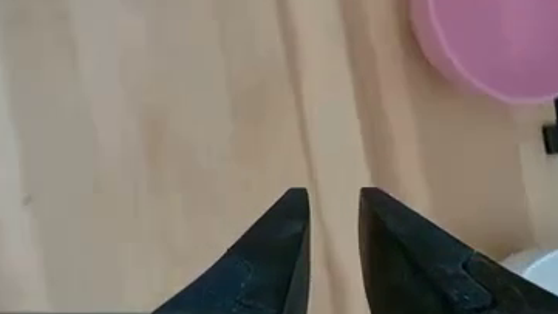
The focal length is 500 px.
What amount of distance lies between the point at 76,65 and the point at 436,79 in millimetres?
272

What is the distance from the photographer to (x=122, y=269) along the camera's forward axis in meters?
0.34

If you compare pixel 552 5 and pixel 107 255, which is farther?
pixel 552 5

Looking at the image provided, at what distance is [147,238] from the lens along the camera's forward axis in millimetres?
344

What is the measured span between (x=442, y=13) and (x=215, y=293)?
15.25 inches

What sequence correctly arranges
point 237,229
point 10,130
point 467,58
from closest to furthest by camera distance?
point 10,130 → point 237,229 → point 467,58

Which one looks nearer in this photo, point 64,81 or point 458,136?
point 64,81

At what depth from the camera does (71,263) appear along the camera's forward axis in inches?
13.08

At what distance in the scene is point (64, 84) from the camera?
0.33 m

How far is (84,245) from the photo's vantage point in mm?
334

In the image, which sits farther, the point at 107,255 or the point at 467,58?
the point at 467,58

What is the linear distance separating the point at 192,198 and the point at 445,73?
0.680 feet

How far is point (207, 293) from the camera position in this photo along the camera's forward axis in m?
0.06

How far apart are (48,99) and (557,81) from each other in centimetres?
36.9

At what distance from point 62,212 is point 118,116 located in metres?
0.07

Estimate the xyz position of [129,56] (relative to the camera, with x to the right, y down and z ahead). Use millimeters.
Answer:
(-102, -69, 341)

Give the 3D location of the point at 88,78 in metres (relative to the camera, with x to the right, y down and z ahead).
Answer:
(-0.127, -0.053, 0.334)

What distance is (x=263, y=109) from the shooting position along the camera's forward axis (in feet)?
1.20

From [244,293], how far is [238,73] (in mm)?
308

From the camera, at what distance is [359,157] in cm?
38.5

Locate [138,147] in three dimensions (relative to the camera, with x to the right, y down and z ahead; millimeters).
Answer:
(-95, -7, 343)

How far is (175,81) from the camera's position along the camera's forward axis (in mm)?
349

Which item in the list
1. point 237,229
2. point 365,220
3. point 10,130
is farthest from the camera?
point 237,229
